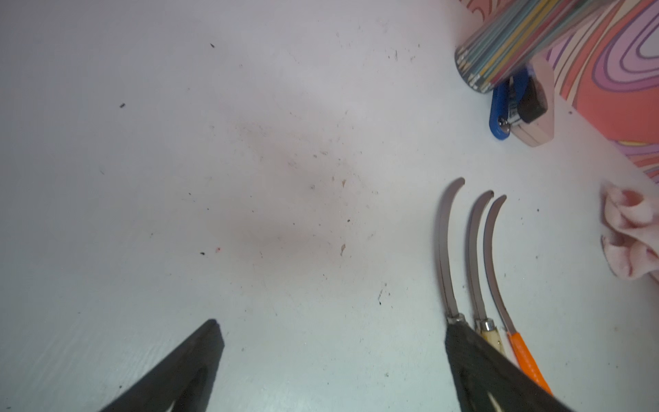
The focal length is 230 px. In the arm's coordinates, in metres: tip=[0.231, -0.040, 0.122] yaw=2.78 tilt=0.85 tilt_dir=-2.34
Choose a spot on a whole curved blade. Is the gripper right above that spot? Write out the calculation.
Whole curved blade: pixel (484, 199)
Going straight down, the gripper lands at: (277, 304)
Error right in the image ≈ 0.265 m
Error up in the image ≈ 0.111 m
Image right, in the arm's axes = (cos(yaw), sin(yaw)) = (cos(2.78), sin(2.78)) = (-0.935, 0.354)
Image up, in the arm's axes = (-sin(yaw), cos(yaw)) = (-0.354, -0.935)
Move = error right * image right + error up * image up = 0.265 * (-0.935, 0.354) + 0.111 * (-0.354, -0.935) = (-0.287, -0.010) m
Goal = tip + move = (0.231, -0.040) + (-0.287, -0.010) = (-0.056, -0.050) m
Length of the move = sqrt((-0.287)^2 + (-0.010)^2) = 0.287 m
Lined up (within 0.02 m)? 0.287 >= 0.02, so no
